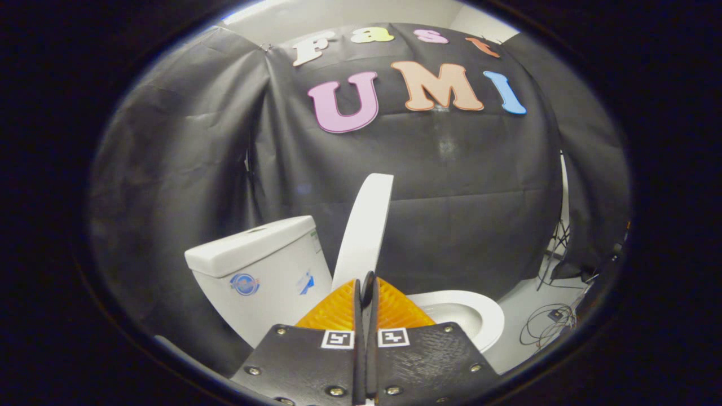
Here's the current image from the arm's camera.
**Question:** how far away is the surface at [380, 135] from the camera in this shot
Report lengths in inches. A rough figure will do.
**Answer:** 26 inches

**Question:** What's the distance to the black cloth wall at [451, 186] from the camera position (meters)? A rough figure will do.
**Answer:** 0.63 meters

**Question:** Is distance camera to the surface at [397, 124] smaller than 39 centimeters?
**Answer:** no

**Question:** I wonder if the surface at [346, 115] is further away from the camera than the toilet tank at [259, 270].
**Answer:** yes

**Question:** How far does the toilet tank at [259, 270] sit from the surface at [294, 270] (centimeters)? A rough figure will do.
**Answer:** 10 centimeters

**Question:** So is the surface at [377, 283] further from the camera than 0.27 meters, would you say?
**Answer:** no

